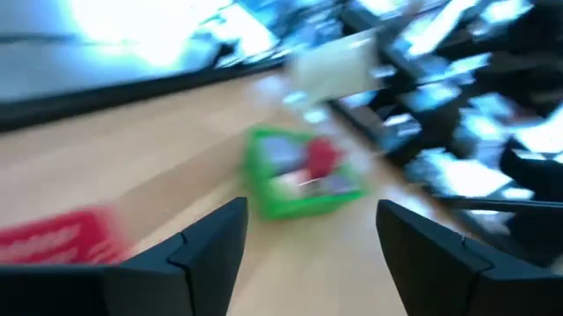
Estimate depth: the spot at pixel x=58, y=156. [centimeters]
25.4 centimeters
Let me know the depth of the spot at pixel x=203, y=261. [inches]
2.6 inches
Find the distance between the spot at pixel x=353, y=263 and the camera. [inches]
14.2 inches
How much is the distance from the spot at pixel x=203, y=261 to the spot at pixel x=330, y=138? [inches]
20.5 inches
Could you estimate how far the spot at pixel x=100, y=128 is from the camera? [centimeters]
29.6 centimeters
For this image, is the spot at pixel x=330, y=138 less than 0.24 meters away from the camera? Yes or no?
no
